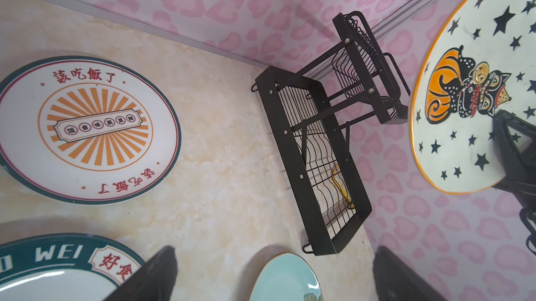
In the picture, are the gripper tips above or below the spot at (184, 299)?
Above.
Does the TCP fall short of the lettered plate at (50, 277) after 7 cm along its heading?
No.
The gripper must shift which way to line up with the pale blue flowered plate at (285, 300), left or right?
Right.
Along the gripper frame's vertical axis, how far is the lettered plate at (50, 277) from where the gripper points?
Down 10.2 cm.
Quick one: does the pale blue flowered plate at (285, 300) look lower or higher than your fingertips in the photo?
Lower.
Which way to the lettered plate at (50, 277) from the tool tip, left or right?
Left.
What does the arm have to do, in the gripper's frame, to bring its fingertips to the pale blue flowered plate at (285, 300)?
Right 2.6 cm, down 31.7 cm and forward 15.0 cm.
